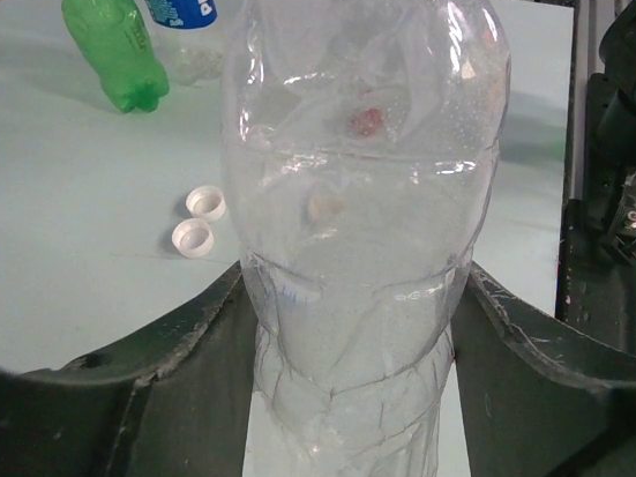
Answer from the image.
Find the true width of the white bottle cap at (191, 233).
approximately 3.3 centimetres
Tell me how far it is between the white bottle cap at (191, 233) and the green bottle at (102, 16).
approximately 19.7 centimetres
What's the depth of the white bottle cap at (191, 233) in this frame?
approximately 41.4 centimetres
